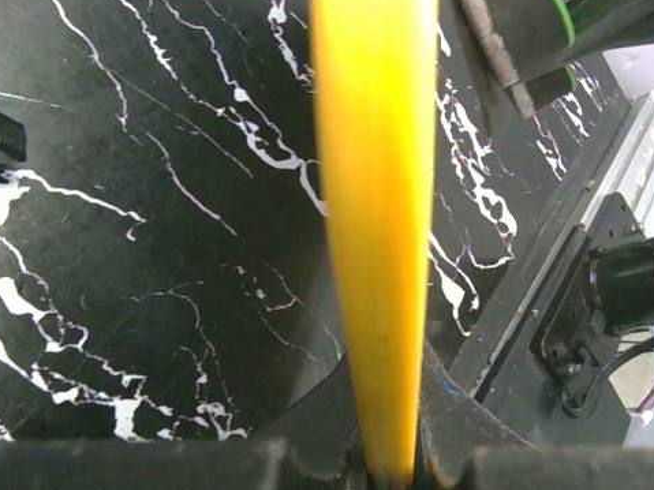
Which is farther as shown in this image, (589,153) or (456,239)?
(589,153)

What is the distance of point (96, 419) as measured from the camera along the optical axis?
0.693 feet

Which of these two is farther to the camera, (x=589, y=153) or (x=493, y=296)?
(x=589, y=153)

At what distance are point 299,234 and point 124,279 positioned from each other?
83 mm

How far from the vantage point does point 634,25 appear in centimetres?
13.7

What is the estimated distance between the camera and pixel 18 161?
0.663ft

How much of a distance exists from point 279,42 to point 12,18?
0.383ft

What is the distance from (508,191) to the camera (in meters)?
0.392

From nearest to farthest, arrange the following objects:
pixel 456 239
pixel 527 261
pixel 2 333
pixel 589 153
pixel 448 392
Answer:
pixel 448 392 → pixel 2 333 → pixel 456 239 → pixel 527 261 → pixel 589 153

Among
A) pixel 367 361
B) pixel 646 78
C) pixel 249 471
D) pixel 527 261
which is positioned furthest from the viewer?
pixel 646 78

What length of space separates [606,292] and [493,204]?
108 millimetres

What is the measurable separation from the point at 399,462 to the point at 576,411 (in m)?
0.344

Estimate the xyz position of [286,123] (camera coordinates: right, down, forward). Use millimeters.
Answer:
(-19, -59, 294)

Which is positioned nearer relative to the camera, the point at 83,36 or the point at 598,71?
the point at 83,36

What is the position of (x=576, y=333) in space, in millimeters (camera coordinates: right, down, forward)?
(171, 61, 385)

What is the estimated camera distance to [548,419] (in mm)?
357

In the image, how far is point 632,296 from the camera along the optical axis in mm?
380

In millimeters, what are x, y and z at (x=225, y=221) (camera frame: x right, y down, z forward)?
(-42, -10, 261)

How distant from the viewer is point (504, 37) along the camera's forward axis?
11.2cm

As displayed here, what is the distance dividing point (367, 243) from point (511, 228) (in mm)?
353

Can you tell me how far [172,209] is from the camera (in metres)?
0.248

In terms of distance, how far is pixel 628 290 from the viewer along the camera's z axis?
15.03 inches

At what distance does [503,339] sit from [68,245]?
0.246m
